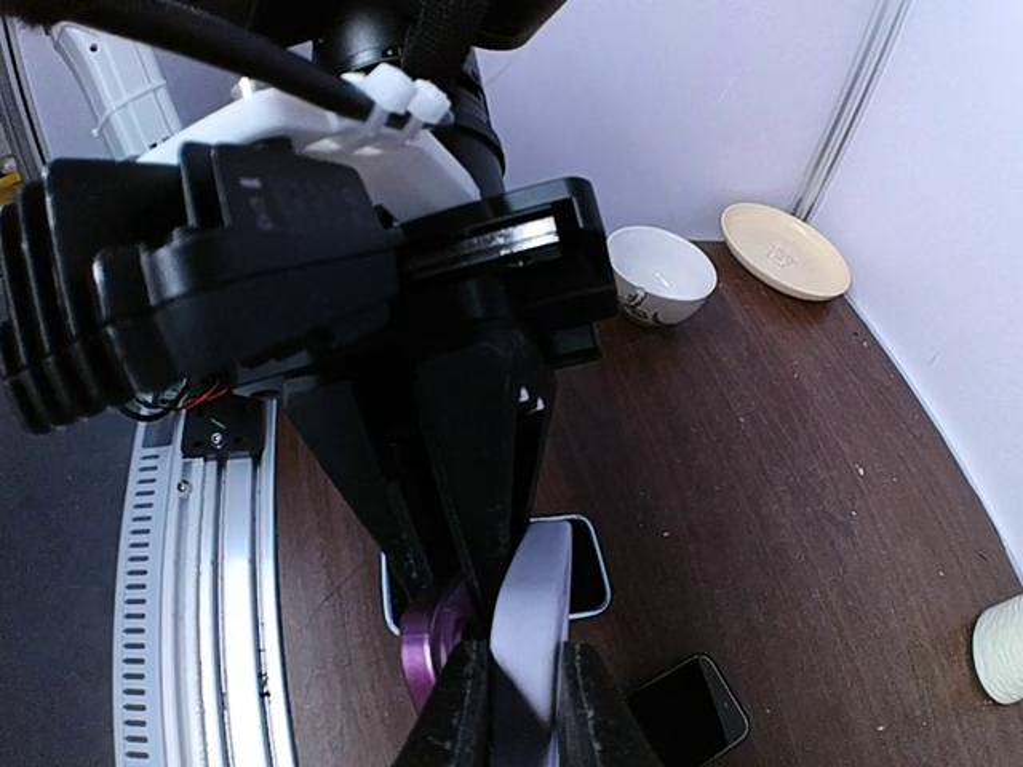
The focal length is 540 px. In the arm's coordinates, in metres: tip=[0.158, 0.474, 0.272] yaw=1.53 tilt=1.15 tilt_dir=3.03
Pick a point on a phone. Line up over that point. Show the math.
Phone: at (536, 615)
Going straight down, the gripper lands at: (528, 669)
Offset right in the image ≈ 0.000 m
Offset up in the image ≈ 0.008 m
Image right, in the arm's axes = (cos(yaw), sin(yaw)) = (cos(1.53), sin(1.53)) = (0.041, 0.999)
Image up, in the arm's axes = (-sin(yaw), cos(yaw)) = (-0.999, 0.041)
Move = offset right × image right + offset up × image up = 0.000 × (0.041, 0.999) + 0.008 × (-0.999, 0.041) = (-0.008, 0.000) m
Goal = tip + move = (0.158, 0.474) + (-0.008, 0.000) = (0.150, 0.474) m
Length of the move = √((-0.008)² + 0.000²) = 0.008 m
Lined up before moving (within 0.02 m)? 0.008 < 0.02, so yes
